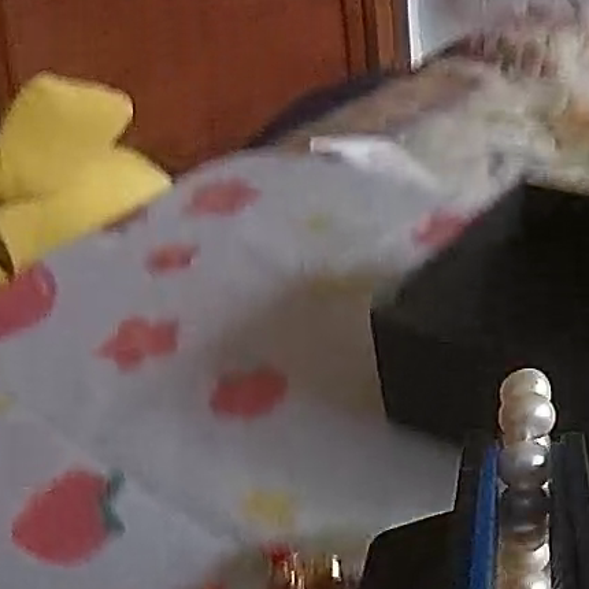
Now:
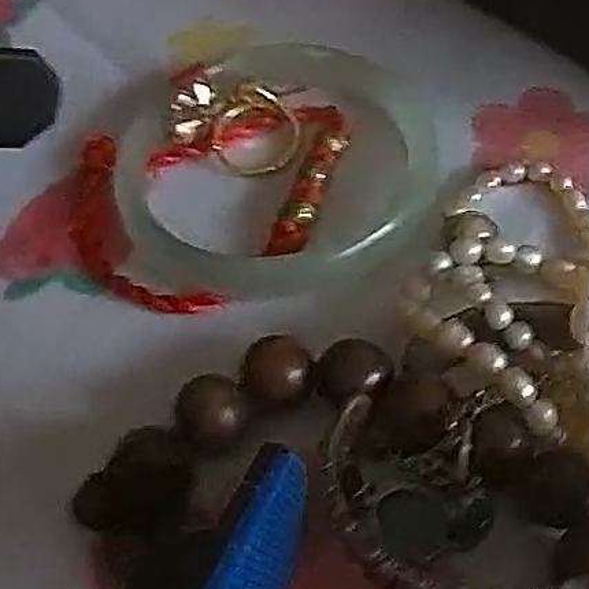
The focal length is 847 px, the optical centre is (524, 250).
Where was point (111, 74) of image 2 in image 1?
[204, 538]
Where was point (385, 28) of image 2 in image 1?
[389, 476]
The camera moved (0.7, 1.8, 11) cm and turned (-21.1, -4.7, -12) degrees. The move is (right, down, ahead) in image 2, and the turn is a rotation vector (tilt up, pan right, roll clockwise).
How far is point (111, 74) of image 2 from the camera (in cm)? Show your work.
Same point in image 1: (204, 538)
Lens distortion: too large to triangulate
Depth by eye ≈ 20.0 cm
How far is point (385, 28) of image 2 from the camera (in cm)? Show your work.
Same point in image 1: (389, 476)
Lens distortion: too large to triangulate
Depth by eye ≈ 21.7 cm
